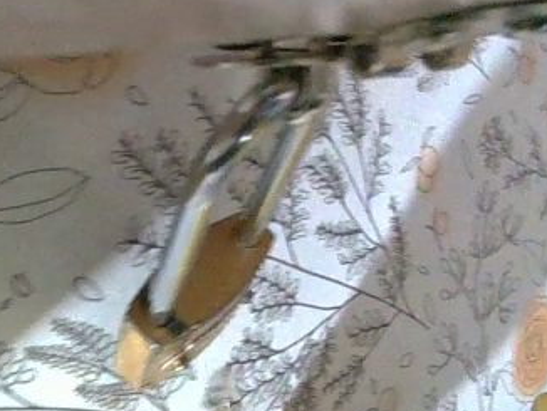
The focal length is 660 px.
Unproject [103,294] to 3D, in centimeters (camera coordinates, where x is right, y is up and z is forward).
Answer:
(-3.2, -1.6, 11.8)

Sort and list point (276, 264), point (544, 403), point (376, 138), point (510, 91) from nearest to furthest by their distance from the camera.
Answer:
point (544, 403)
point (276, 264)
point (376, 138)
point (510, 91)

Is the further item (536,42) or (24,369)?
(536,42)

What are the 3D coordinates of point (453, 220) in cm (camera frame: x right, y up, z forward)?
(5.4, -0.5, 20.9)

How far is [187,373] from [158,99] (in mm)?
56

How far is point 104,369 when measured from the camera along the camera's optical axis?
12.0cm

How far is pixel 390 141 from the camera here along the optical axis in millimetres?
181

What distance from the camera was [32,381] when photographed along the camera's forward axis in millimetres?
109

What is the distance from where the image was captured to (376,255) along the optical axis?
0.181 m

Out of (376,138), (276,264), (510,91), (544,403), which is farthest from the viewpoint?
(510,91)

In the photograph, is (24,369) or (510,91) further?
(510,91)

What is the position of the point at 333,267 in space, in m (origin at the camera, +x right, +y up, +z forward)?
(0.014, -0.015, 0.168)

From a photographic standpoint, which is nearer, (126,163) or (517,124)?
(126,163)

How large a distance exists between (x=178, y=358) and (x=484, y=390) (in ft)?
0.510

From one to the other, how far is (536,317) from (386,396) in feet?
0.314

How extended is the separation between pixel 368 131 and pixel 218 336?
0.222ft

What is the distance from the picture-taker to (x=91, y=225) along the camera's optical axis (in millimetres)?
115

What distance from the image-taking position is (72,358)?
0.115 meters

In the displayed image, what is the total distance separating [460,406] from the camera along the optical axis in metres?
0.223

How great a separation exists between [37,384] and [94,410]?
0.045 ft

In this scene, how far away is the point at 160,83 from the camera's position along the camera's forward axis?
12.4 centimetres

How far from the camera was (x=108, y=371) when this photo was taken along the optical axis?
121 mm

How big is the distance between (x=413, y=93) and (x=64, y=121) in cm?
10.8
